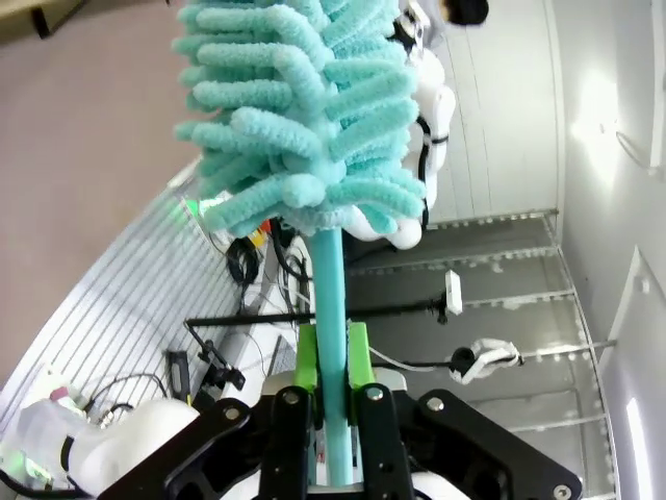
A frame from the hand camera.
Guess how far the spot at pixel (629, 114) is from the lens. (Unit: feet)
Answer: ~5.8 feet.
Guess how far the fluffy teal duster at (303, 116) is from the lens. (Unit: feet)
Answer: ~0.3 feet.
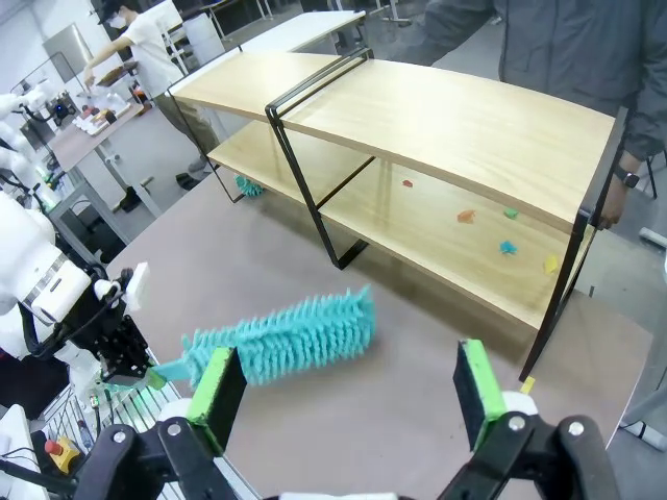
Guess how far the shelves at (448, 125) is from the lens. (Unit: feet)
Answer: ~1.2 feet.
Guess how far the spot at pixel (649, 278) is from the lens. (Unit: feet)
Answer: ~4.3 feet.
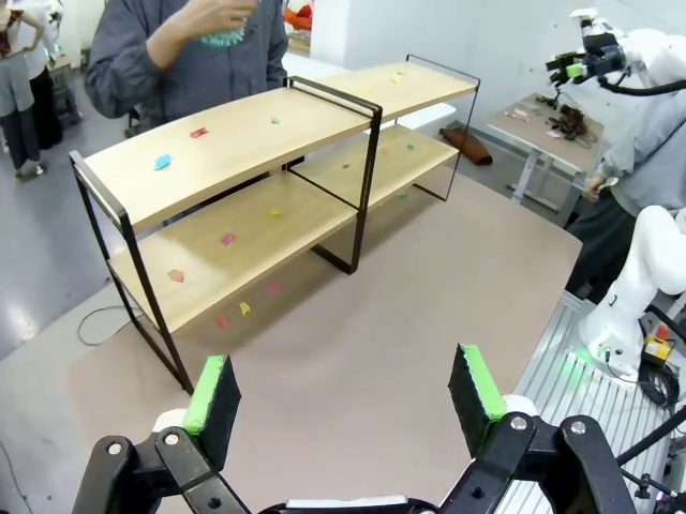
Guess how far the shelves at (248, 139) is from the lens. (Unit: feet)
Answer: ~1.6 feet.
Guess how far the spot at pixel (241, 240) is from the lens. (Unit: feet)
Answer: ~2.0 feet.
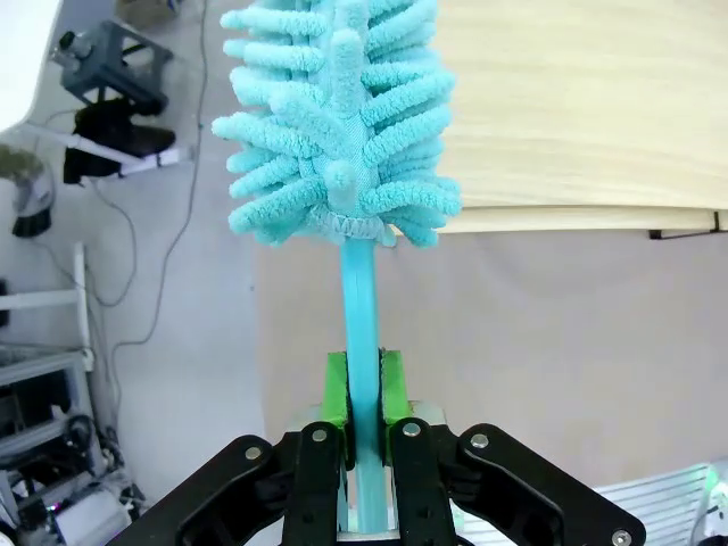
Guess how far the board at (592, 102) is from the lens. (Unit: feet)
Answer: ~0.7 feet.
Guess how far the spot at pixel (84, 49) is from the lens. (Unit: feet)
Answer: ~3.7 feet.
